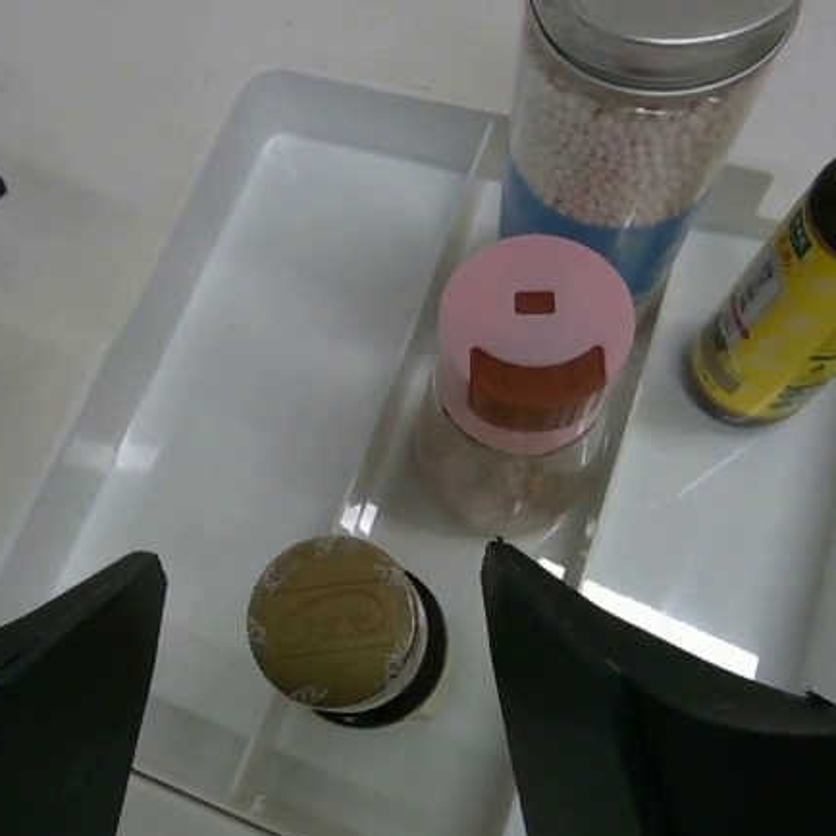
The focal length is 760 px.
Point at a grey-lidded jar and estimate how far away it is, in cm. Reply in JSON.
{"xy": [636, 91], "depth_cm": 16.1}
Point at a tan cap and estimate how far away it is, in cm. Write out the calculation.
Position in the image: (336, 615)
Edges: (294, 699), (371, 546)
Size in pixels = √((371 - 294)² + (699 - 546)²) = 171 px
True size ≈ 2.7 cm
Depth = focal length · true size / size in pixels = 760 · 2.7 / 171 = 12.0 cm
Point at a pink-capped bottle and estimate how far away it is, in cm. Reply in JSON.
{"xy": [538, 313], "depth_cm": 18.1}
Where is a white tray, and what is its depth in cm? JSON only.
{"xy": [241, 424], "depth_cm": 30.0}
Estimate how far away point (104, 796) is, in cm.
11.3
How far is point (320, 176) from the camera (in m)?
0.328
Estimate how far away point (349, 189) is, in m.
0.324
